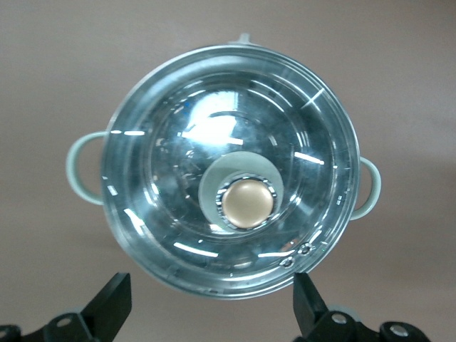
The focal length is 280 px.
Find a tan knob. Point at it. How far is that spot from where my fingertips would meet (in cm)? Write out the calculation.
Where the fingertips would meet: pixel (212, 278), depth ≈ 16.4 cm
Tan knob: pixel (247, 201), depth ≈ 20.5 cm
Ahead = object depth - fingertip depth = 20.5 - 16.4 = 4.1 cm
Right of the fingertips ≈ 2.3 cm
Down from the fingertips ≈ -4.2 cm
Total distance = sqrt(ahead^2 + right^2 + down^2) = sqrt(4.1^2 + 2.3^2 + (-4.2)^2) = 6.3 cm
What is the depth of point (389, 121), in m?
0.399
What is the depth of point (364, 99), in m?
0.389
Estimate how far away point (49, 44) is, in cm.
33.5
